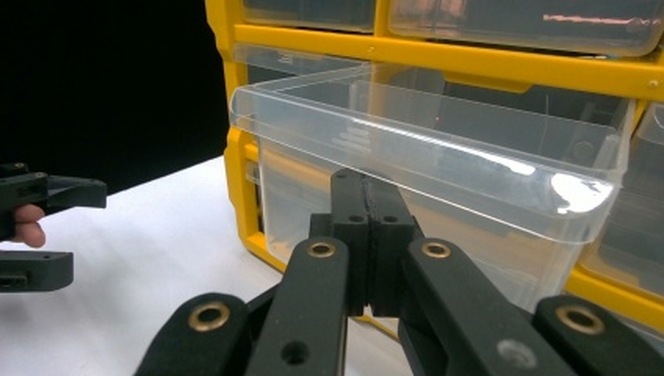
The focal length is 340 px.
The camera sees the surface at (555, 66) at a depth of 14.1 centimeters.
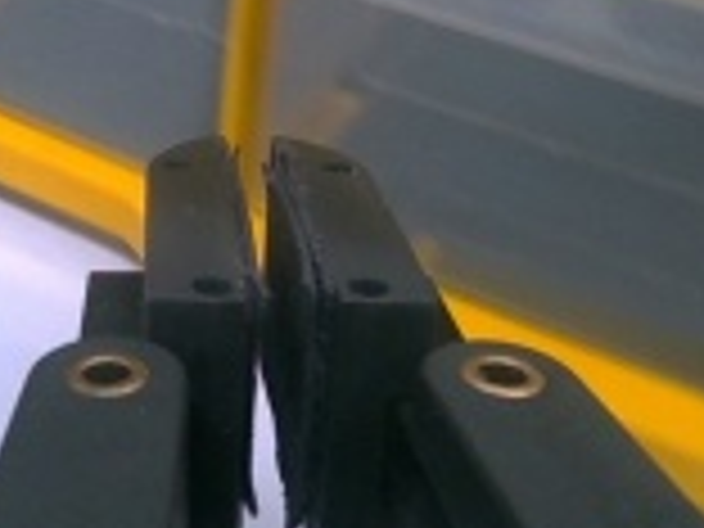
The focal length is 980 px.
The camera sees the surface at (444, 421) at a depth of 7.2 centimeters.
